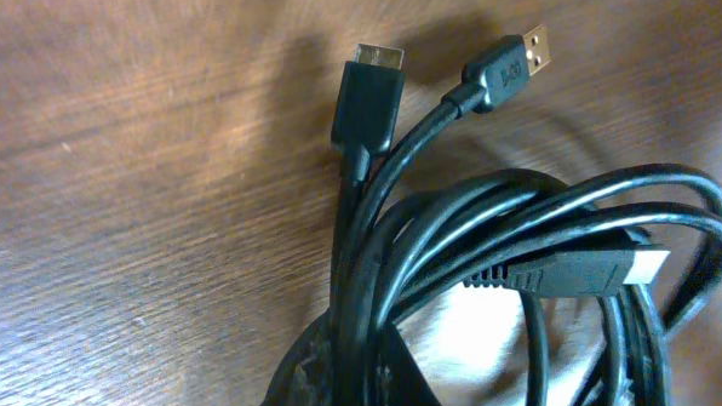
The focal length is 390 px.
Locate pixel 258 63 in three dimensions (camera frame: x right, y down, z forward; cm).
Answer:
(-2.8, -3.8, 10.7)

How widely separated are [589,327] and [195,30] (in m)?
0.17

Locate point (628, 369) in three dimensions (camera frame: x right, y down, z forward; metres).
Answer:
(0.092, 0.057, 0.134)

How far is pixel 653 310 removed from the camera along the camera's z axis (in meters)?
0.13

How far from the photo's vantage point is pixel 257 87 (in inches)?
4.24

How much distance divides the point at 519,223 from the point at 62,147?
0.385 ft

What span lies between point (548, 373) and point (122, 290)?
141 millimetres

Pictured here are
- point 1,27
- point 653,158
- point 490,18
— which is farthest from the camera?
point 653,158

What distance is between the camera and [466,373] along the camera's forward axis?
0.14 meters

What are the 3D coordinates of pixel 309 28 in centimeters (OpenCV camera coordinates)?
(-1.4, -4.8, 10.9)

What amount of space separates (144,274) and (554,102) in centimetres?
13.9

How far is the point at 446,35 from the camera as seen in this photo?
0.12m

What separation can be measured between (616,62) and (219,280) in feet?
0.50

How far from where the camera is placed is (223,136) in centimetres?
10.7

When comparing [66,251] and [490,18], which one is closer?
[66,251]

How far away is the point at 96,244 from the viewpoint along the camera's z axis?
0.10 m

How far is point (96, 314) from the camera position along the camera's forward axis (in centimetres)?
10.5

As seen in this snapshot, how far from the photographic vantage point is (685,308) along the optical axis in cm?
14.8

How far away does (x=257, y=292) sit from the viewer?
0.12 meters

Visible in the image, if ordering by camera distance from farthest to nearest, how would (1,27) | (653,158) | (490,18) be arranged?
(653,158) → (490,18) → (1,27)

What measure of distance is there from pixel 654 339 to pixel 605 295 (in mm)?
28

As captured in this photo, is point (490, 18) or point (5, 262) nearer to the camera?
point (5, 262)

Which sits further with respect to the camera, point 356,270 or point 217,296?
point 217,296
